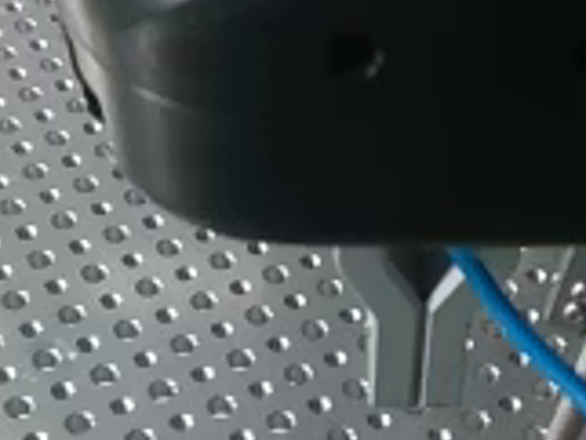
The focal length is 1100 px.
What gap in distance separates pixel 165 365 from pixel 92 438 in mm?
35

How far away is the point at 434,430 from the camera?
1.150 ft

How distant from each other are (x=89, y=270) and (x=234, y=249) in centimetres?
5.2

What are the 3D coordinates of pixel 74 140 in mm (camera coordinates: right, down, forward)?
(-84, -30, 435)

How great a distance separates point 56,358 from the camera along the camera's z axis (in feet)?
1.194

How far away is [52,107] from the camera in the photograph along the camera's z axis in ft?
1.468

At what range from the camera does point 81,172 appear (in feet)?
1.387

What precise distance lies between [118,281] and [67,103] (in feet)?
0.317

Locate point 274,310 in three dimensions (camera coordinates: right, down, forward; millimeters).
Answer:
(-6, 31, 381)

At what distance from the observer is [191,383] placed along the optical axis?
14.11 inches

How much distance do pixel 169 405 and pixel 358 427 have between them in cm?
6.1

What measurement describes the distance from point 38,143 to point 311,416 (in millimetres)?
160

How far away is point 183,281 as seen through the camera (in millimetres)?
388

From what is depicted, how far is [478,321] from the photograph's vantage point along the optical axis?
0.383 meters

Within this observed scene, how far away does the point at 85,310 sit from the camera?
377mm

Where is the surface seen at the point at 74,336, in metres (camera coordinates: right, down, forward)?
(-0.073, 0.039, 0.369)

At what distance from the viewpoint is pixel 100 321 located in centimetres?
37.4
